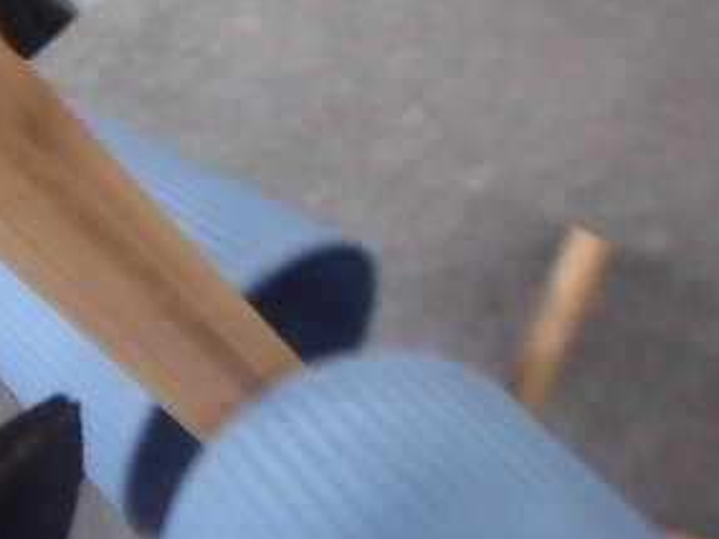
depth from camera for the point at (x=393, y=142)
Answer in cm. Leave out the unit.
63.6
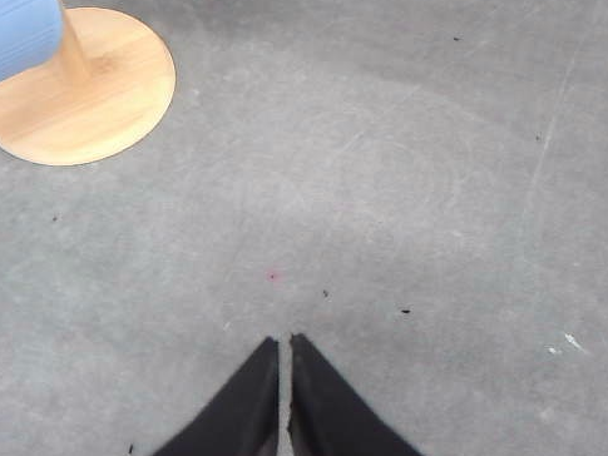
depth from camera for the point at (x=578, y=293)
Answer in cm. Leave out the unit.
38.0
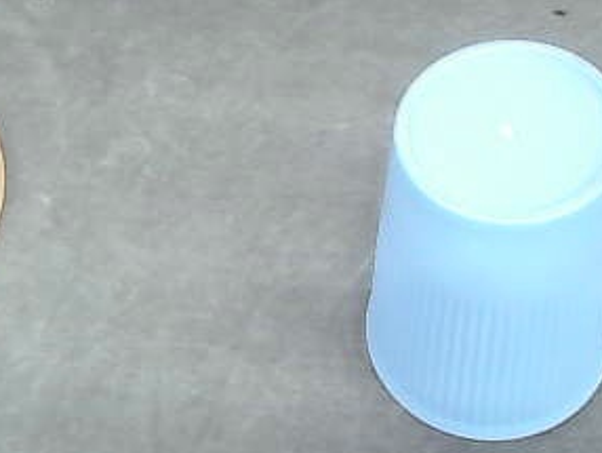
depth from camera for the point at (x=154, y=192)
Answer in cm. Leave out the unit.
37.2
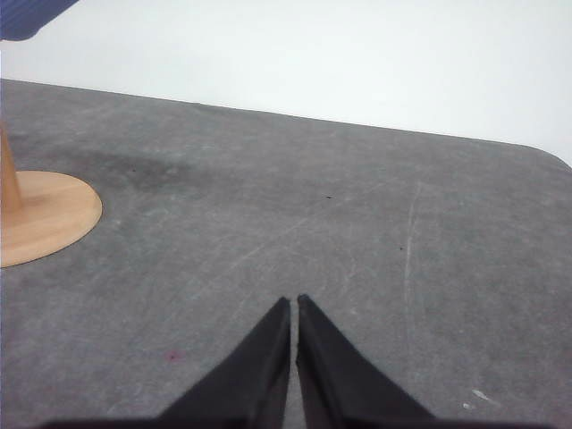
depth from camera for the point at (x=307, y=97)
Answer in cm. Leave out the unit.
69.3
